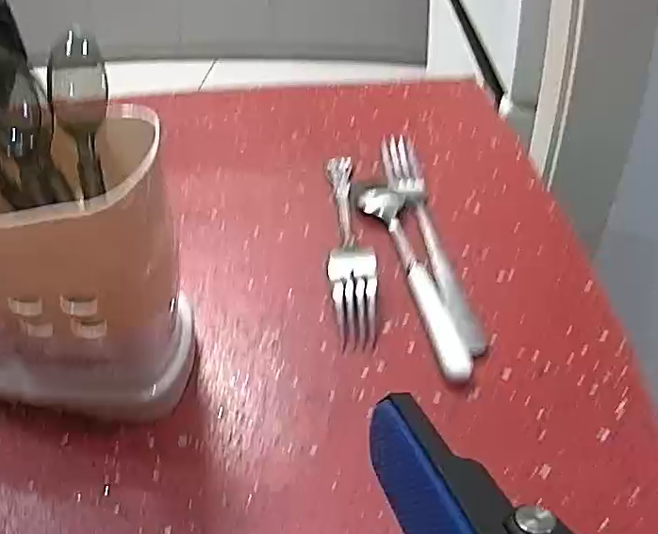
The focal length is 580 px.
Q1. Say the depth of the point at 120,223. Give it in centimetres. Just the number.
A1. 19.6

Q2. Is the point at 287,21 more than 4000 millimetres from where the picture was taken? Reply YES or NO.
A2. NO.

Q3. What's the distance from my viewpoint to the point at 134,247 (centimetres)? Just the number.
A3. 20.8

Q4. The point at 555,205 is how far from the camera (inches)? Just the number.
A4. 16.0

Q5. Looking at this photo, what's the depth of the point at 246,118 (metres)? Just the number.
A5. 0.502

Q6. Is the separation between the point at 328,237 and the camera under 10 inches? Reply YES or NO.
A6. NO.

